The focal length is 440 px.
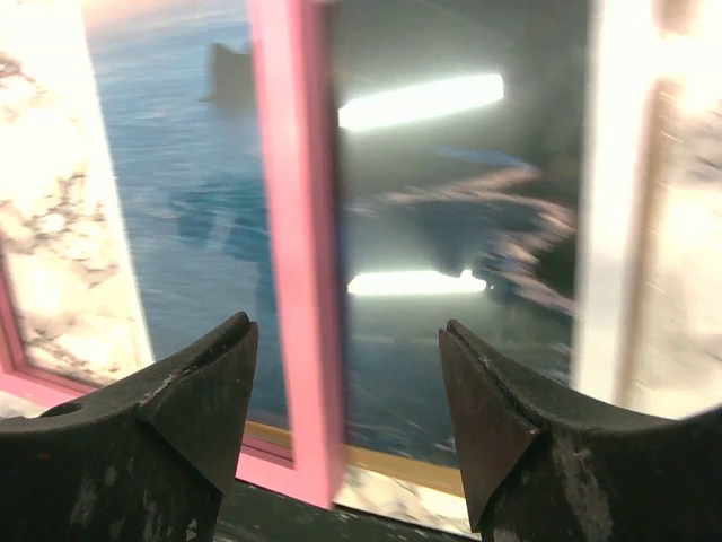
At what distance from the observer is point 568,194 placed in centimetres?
17.7

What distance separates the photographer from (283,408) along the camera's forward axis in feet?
0.889

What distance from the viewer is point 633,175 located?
166mm

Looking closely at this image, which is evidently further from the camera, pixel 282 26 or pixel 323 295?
pixel 323 295

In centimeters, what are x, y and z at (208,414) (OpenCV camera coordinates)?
(-3.7, 3.3, 10.5)

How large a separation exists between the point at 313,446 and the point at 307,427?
0.012 metres

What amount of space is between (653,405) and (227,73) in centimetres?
25.2

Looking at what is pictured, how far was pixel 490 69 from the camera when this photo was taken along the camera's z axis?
176 millimetres

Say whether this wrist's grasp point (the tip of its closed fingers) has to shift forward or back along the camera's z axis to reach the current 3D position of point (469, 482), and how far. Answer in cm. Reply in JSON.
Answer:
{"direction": "back", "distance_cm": 4.0}

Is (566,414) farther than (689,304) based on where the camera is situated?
No

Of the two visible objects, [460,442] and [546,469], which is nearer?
[546,469]

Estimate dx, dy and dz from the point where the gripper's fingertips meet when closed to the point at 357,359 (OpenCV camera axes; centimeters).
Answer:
(0.2, 2.7, 9.1)

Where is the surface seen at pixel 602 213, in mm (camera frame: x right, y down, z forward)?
(95, -24, 174)

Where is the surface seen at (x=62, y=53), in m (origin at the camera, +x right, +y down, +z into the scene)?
(-0.187, -0.137, 0.271)

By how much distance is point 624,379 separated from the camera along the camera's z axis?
0.188 meters

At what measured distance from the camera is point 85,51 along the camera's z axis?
26.2 centimetres

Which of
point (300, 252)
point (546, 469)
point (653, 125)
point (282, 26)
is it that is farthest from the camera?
point (300, 252)

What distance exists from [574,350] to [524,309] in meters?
0.028

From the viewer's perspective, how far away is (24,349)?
0.393 m

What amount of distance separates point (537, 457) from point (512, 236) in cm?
13.9

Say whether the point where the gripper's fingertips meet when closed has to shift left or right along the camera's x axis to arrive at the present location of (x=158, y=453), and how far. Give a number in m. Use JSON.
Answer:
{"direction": "left", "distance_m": 0.032}

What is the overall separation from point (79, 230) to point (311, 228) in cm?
20.7

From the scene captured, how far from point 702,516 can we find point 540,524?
37mm

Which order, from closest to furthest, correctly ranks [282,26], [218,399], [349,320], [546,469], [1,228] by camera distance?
1. [546,469]
2. [218,399]
3. [282,26]
4. [349,320]
5. [1,228]

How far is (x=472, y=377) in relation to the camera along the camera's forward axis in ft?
0.344

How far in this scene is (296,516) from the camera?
0.303 m

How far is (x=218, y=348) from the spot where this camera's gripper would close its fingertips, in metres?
0.047
